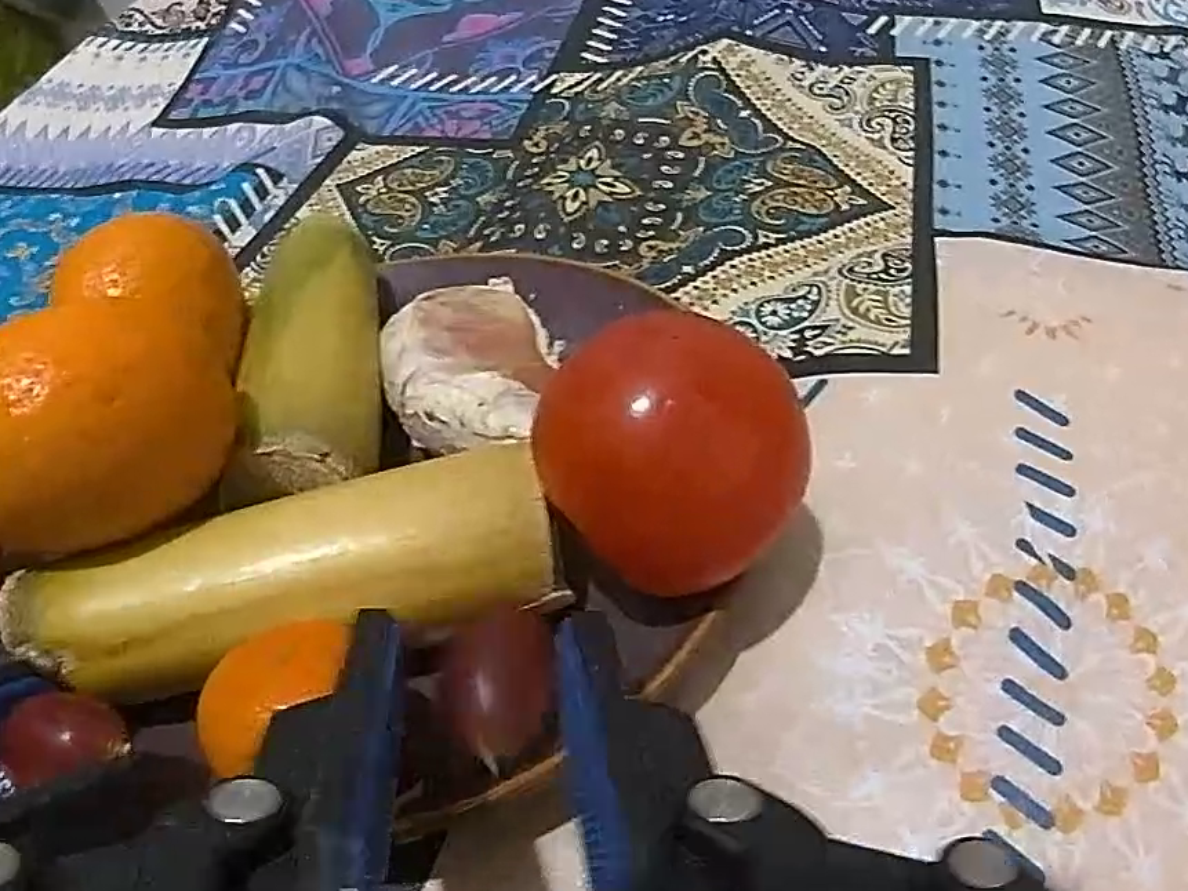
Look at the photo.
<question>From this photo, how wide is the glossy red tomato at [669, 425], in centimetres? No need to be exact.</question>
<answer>~5 cm</answer>
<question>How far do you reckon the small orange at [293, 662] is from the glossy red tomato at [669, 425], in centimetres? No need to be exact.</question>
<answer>~7 cm</answer>
